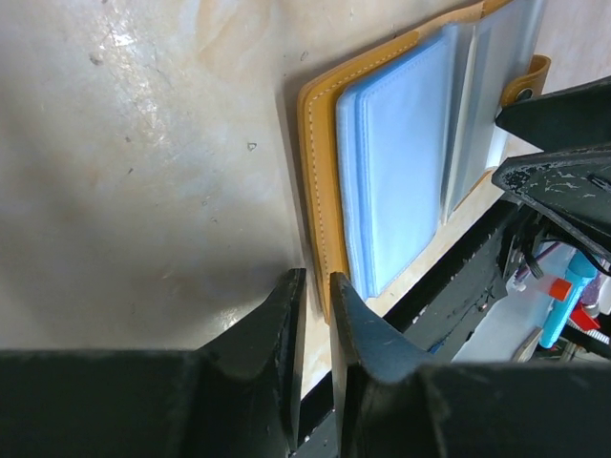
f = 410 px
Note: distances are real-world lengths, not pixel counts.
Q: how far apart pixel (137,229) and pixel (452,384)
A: roughly 8.4 centimeters
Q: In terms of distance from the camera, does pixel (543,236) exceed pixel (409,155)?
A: Yes
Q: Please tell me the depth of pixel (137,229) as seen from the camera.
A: About 9.8 centimeters from the camera.
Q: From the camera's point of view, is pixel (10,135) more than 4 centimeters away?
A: Yes
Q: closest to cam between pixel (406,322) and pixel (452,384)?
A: Should be pixel (452,384).
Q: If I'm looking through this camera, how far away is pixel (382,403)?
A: I'd say 4.7 centimeters.
